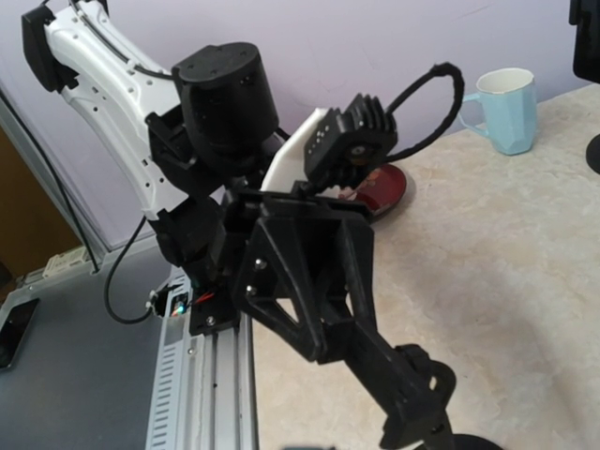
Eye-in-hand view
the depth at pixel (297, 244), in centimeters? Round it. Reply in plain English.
Roughly 26 centimeters from the viewpoint.
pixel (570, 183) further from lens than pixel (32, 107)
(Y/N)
N
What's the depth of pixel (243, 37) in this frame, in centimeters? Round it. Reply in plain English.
Roughly 71 centimeters from the viewpoint.
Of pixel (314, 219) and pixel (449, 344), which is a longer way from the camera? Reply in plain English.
Pixel (449, 344) is the more distant one.
